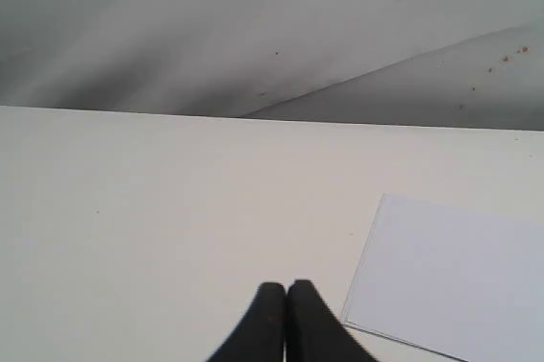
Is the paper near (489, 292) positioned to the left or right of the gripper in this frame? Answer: right
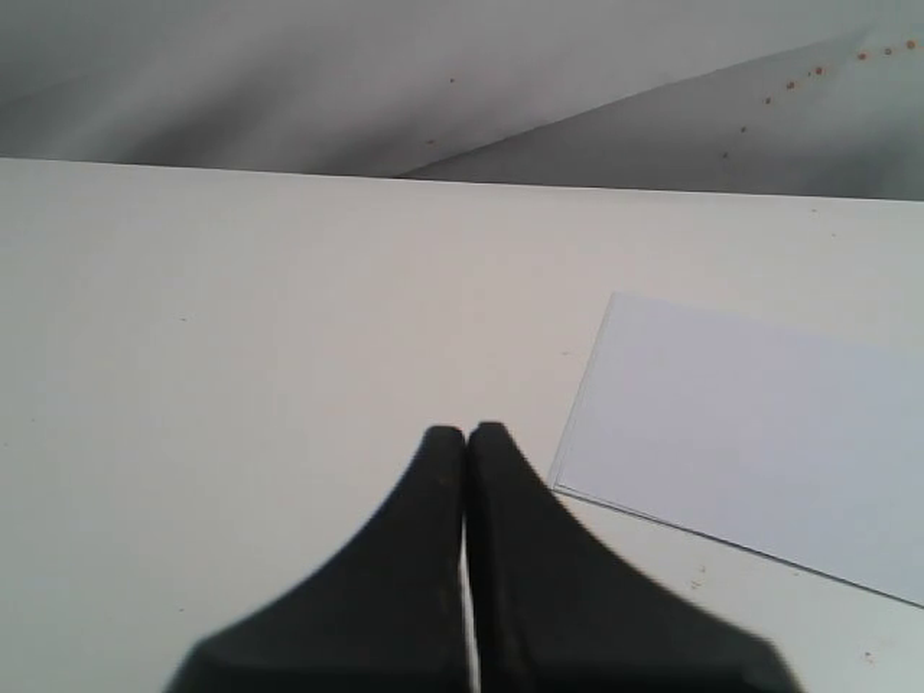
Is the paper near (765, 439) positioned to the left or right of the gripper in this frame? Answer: right
